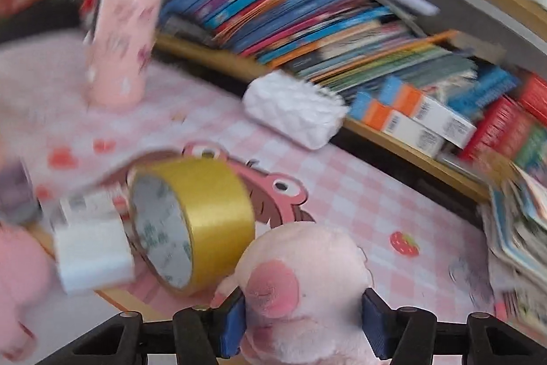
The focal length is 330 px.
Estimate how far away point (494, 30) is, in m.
0.454
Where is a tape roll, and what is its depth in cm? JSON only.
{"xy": [193, 220], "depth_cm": 15.7}
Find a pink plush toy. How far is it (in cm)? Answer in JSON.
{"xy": [303, 276], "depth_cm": 12.0}
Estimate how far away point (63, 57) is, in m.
0.409
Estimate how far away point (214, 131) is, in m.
0.382
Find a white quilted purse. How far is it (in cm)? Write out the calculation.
Position in the image: (301, 110)
Edges: (251, 82), (338, 130)
Span in the image = √((338 - 251)² + (130 - 82)²) = 99 px
Physical span ≈ 12.9 cm
Depth = focal length × physical span / span in the image = 330 × 12.9 / 99 = 43.0 cm
